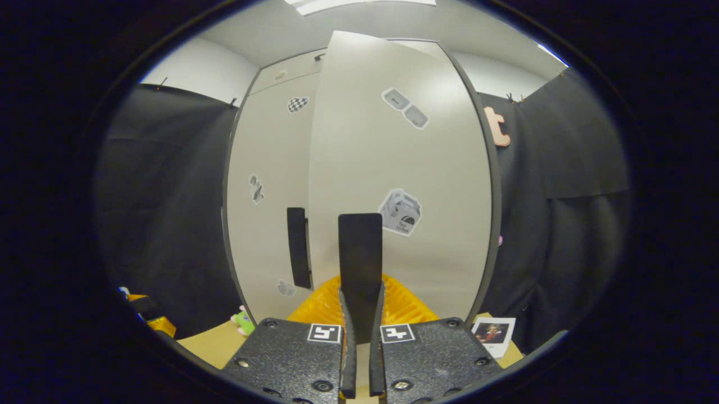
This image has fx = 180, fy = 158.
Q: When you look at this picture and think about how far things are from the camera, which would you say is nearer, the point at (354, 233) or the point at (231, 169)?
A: point at (354, 233)
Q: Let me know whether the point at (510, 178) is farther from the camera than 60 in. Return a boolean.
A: False
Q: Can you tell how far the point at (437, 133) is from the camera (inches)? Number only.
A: 7.7
